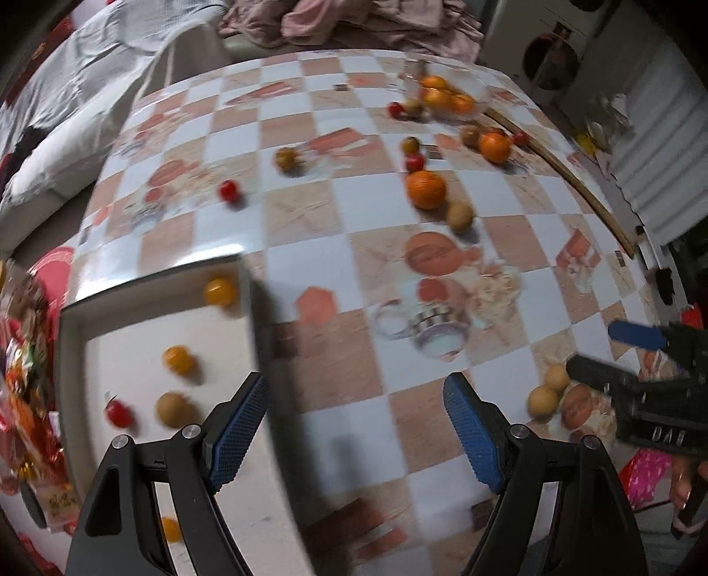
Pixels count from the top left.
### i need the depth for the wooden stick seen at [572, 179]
27.3cm

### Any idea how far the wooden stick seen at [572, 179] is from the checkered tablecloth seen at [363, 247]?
34.1cm

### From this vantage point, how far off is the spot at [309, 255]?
20.9cm

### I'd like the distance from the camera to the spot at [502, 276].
21.8cm

